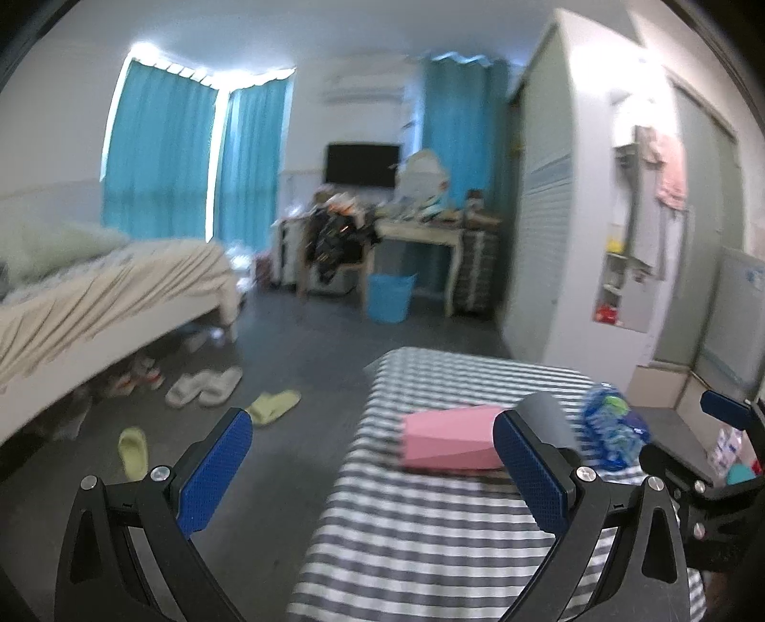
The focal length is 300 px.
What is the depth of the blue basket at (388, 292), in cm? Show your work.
Real size ≈ 29.6 cm
Edges: (367, 297), (410, 299)
Size in the image = √((410 − 367)² + (299 − 297)²) = 43 px
Depth = focal length × real size ÷ size in the image = 300 × 29.6 ÷ 43 = 206.5 cm
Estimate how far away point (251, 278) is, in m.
2.623
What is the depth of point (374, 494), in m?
0.230
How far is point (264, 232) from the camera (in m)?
3.056
